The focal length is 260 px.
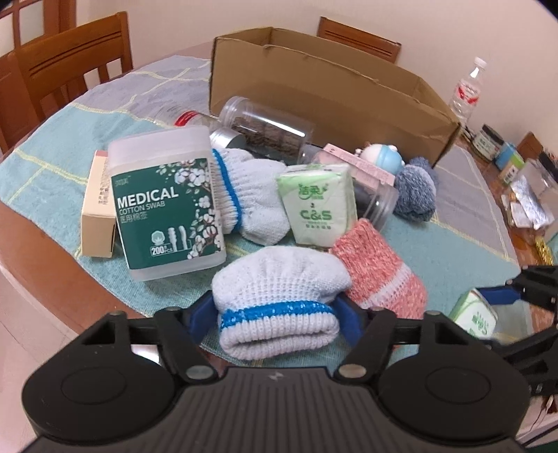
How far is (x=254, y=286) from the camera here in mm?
124

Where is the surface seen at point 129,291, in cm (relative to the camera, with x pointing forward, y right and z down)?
(14.6, -9.5, 3.7)

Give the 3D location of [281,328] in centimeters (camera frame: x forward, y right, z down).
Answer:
(11.1, 0.2, 4.2)

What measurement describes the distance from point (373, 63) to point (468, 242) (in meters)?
0.325

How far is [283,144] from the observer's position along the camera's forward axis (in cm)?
23.1

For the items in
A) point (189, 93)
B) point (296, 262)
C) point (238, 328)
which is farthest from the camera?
point (189, 93)

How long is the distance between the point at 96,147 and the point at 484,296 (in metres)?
0.414

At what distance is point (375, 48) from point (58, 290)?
4.199 ft

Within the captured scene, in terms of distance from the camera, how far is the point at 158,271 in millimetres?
131

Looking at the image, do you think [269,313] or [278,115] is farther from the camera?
[278,115]

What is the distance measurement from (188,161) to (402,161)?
0.218 metres

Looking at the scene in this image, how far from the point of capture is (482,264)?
0.753ft

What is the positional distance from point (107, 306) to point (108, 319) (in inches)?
2.90

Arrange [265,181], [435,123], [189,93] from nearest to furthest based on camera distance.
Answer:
[265,181] → [435,123] → [189,93]

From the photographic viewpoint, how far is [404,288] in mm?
148

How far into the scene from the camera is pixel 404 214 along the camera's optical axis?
0.239m

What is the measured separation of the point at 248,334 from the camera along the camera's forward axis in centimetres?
11.0

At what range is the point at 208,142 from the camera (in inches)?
5.45

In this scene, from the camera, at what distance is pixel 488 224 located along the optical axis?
0.282 m

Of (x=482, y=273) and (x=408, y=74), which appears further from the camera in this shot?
(x=408, y=74)

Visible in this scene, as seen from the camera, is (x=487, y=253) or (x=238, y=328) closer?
(x=238, y=328)

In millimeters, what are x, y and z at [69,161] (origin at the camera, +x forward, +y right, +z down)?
(203, -222, -78)

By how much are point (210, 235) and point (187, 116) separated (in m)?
0.137
